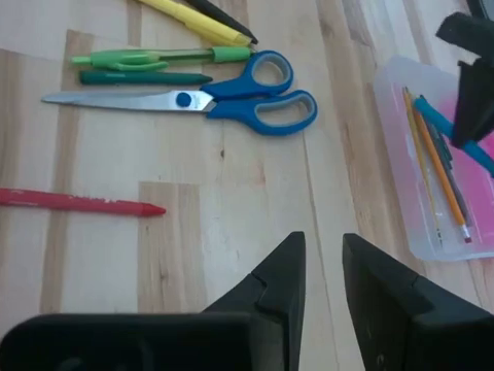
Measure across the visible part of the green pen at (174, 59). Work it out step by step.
Physical span ~ 12.8 cm
Edges: (72, 62), (249, 57)
Span in the image = sqrt((249 - 72)**2 + (62 - 57)**2) = 177 px
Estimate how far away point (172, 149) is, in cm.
22.4
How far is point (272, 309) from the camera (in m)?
0.059
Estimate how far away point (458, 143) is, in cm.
31.8
